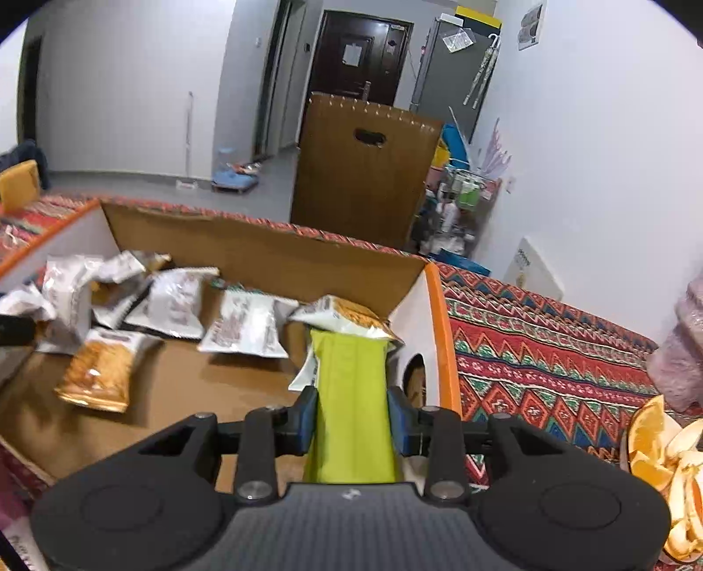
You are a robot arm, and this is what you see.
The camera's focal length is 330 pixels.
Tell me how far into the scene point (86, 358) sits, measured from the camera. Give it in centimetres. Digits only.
16.8
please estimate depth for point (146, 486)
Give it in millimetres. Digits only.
49
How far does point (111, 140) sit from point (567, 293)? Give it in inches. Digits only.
141.2
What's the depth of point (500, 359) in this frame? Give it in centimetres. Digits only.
28.3
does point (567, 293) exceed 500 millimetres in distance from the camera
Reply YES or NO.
YES
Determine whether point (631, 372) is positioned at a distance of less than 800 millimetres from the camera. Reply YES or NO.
YES
